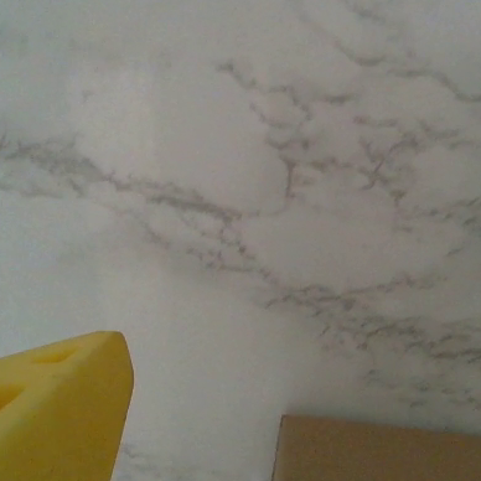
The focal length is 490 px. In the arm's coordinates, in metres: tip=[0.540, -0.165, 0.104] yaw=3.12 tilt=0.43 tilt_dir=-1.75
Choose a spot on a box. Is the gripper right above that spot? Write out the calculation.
Box: pixel (387, 465)
Spot straight below the gripper: (293, 267)
Offset right in the picture: about 0.031 m
Offset up in the picture: about -0.063 m
Picture right, in the arm's axes = (cos(yaw), sin(yaw)) = (cos(3.12), sin(3.12)) = (-1.000, 0.022)
Picture up, in the arm's axes = (-sin(yaw), cos(yaw)) = (-0.022, -1.000)
Move = offset right * picture right + offset up * picture up = 0.031 * (-1.000, 0.022) + (-0.063) * (-0.022, -1.000) = (-0.030, 0.064) m
New position = tip + move = (0.540, -0.165) + (-0.030, 0.064) = (0.510, -0.101) m
Distance to move = sqrt((-0.030)^2 + 0.064^2) = 0.071 m
Lined up (within 0.02 m)? 0.071 >= 0.02, so no
